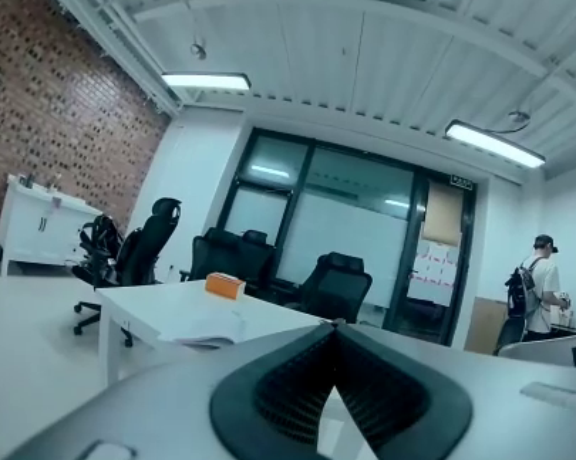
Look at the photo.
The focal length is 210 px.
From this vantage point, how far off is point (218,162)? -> 2.75 meters.
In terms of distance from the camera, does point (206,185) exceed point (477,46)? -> Yes.
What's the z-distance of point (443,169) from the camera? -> 2.39 meters.
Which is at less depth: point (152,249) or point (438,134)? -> Point (152,249).
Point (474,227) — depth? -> 2.22 meters.
